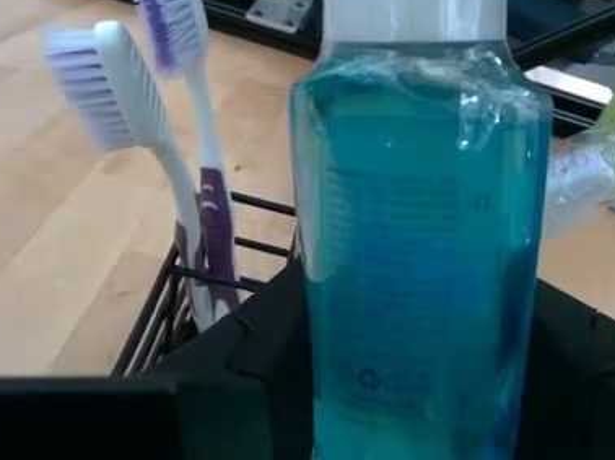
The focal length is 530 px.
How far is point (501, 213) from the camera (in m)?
0.065
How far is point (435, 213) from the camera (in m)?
0.065
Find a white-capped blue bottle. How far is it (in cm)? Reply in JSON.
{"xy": [423, 117], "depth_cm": 6.2}
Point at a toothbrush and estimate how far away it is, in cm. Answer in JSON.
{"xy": [170, 4], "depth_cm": 13.2}
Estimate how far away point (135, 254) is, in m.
0.283
